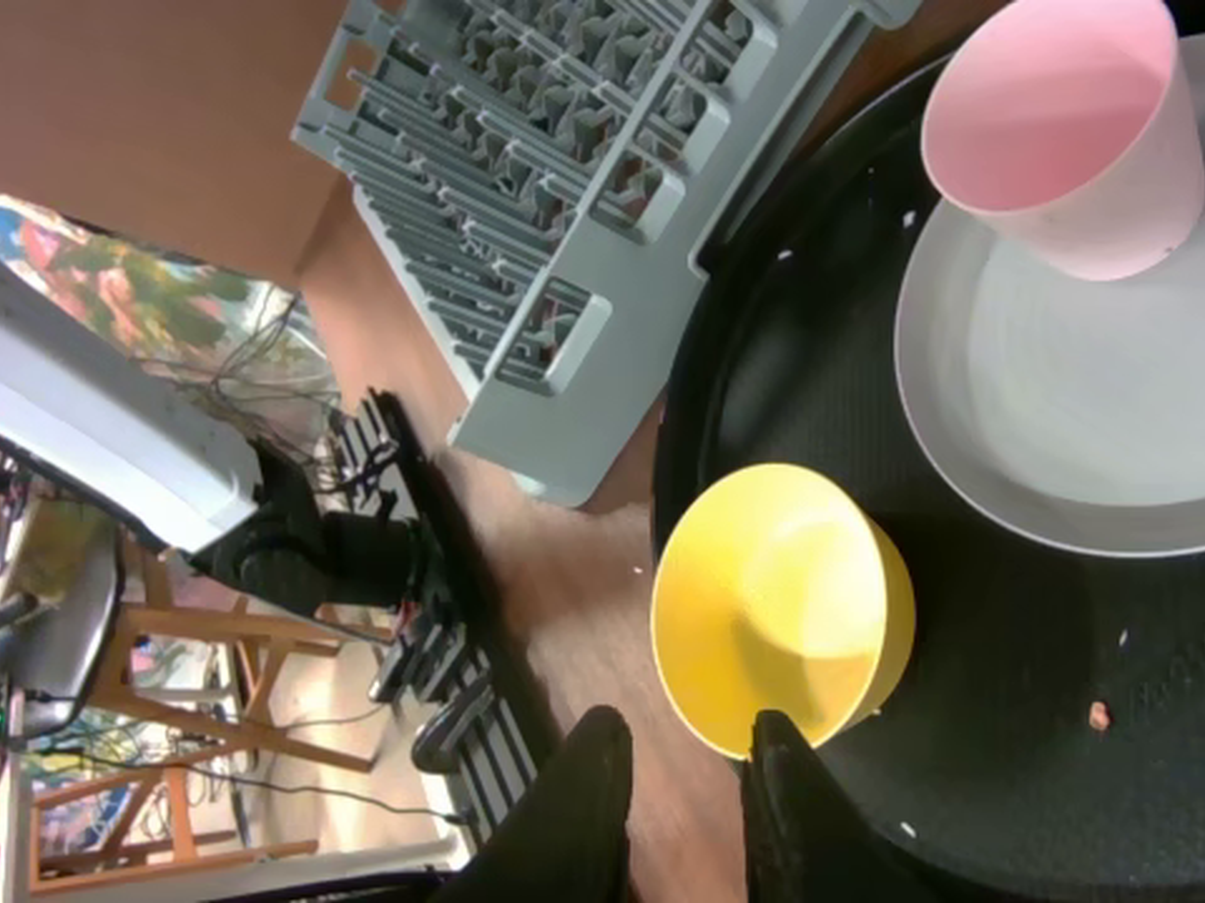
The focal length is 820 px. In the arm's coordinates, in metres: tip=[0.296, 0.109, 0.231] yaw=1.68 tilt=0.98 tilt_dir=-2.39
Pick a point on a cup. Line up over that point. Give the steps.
Cup: pixel (1058, 124)
Where the gripper would land: (1167, 721)
Offset right in the picture: about 0.014 m, after correcting for the viewing angle (in raw pixels, the point is left of the landing spot)
Offset up in the picture: about 0.177 m
Picture right, in the arm's axes = (cos(yaw), sin(yaw)) = (cos(1.68), sin(1.68)) = (-0.109, 0.994)
Picture up, in the arm's axes = (-sin(yaw), cos(yaw)) = (-0.994, -0.109)
Move = offset right * picture right + offset up * picture up = 0.014 * (-0.109, 0.994) + 0.177 * (-0.994, -0.109) = (-0.177, -0.005) m
Target = tip + move = (0.296, 0.109) + (-0.177, -0.005) = (0.119, 0.104) m
Length of the move = sqrt((-0.177)^2 + (-0.005)^2) = 0.177 m
Lined up to begin with (within 0.02 m)? 0.177 >= 0.02, so no
